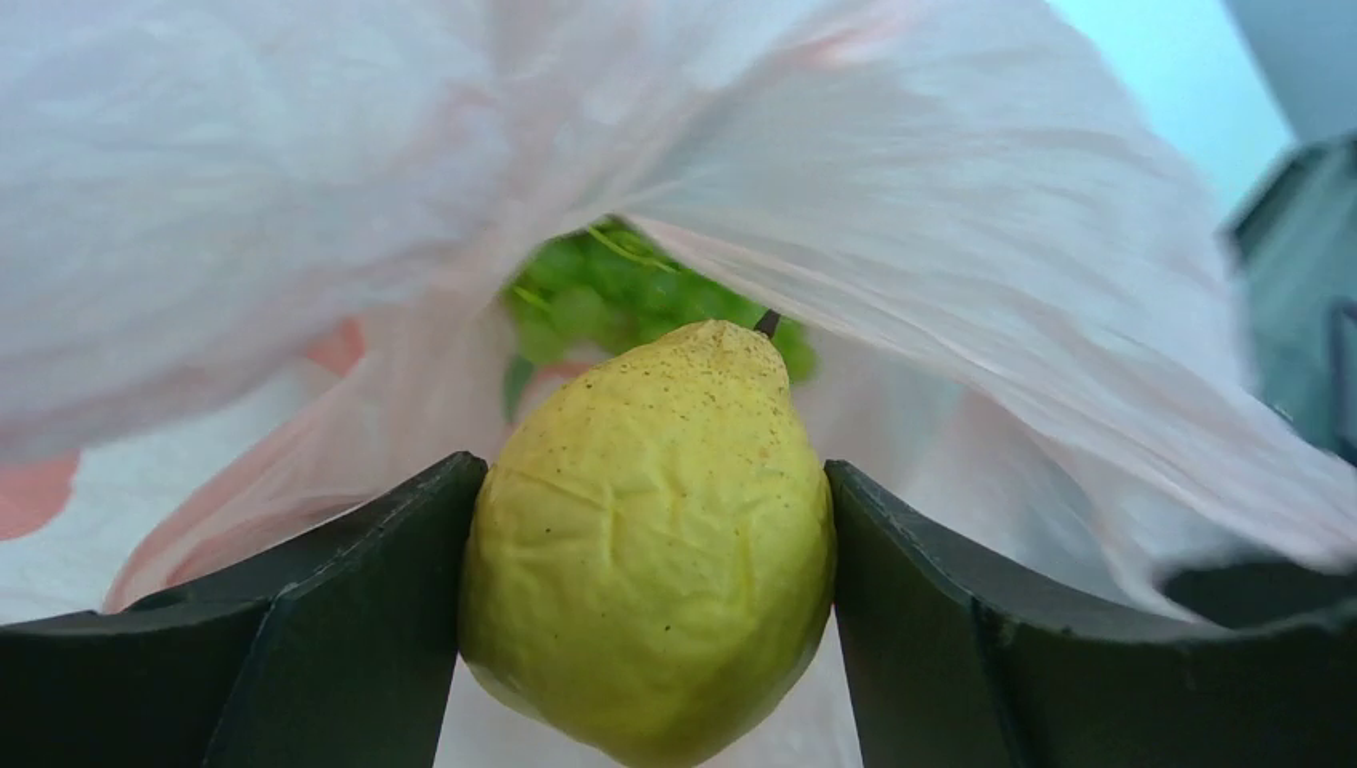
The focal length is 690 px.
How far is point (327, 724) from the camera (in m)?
0.082
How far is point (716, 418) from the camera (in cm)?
11.7
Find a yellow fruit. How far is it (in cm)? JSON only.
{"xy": [648, 536], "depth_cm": 10.2}
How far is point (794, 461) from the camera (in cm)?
11.9
